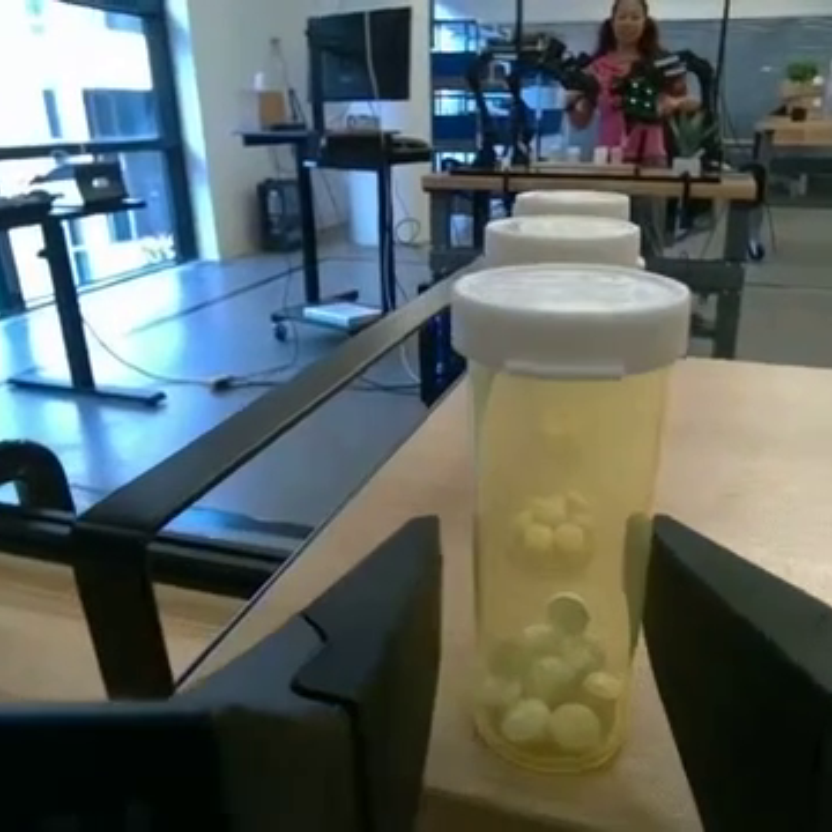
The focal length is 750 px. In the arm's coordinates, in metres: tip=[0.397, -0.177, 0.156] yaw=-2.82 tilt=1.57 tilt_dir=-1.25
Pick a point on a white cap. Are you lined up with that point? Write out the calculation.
White cap: at (572, 324)
Going straight down, the gripper lands at: (552, 542)
Offset right in the picture ≈ 0.000 m
Offset up in the picture ≈ -0.020 m (measured parallel to the ground, though from here the point appears above the landing spot)
Picture right, in the arm's axes = (cos(yaw), sin(yaw)) = (cos(-2.82), sin(-2.82)) = (-0.949, -0.316)
Picture up, in the arm's axes = (-sin(yaw), cos(yaw)) = (0.316, -0.949)
Move = offset right * picture right + offset up * picture up = 0.000 * (-0.949, -0.316) + (-0.020) * (0.316, -0.949) = (-0.006, 0.019) m
Goal = tip + move = (0.397, -0.177) + (-0.006, 0.019) = (0.391, -0.158) m
Distance to move = sqrt((-0.006)^2 + 0.019^2) = 0.01992 m
Lined up (within 0.02 m)? 0.01992 < 0.02, so yes
